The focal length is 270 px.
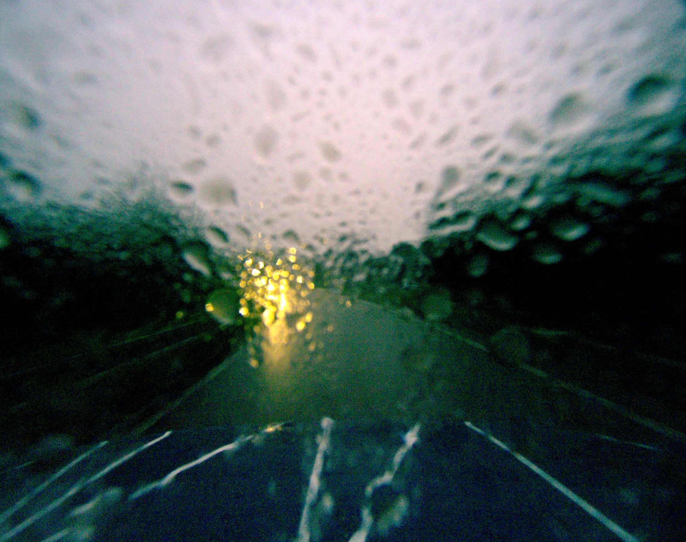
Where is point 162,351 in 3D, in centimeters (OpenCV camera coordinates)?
(-330, 146, 470)

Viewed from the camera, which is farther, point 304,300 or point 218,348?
point 304,300

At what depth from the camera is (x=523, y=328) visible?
10943mm

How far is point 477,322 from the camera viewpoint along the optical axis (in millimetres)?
11284

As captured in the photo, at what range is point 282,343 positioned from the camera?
290 inches

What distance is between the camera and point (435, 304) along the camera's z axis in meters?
19.5

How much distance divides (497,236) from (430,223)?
9.20 meters

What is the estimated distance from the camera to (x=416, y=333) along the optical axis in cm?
885

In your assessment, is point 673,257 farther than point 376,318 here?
No

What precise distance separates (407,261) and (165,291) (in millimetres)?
46173

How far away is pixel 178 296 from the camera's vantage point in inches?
723

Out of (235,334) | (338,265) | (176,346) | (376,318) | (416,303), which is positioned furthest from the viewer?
(338,265)

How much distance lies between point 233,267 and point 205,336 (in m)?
30.0

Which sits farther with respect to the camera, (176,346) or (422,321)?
(422,321)

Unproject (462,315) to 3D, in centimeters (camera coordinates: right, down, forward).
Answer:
(660, 251, 1522)

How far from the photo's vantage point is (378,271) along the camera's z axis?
76900mm

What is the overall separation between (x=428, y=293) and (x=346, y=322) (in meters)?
13.2

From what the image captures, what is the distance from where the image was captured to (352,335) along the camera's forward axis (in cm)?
895

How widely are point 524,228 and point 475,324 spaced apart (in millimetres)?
6700

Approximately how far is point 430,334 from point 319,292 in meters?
23.8

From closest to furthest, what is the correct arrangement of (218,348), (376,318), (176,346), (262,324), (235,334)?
1. (176,346)
2. (218,348)
3. (235,334)
4. (262,324)
5. (376,318)

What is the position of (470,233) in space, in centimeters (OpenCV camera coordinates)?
(1008, -293, 2218)

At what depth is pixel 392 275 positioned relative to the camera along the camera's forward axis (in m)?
74.9
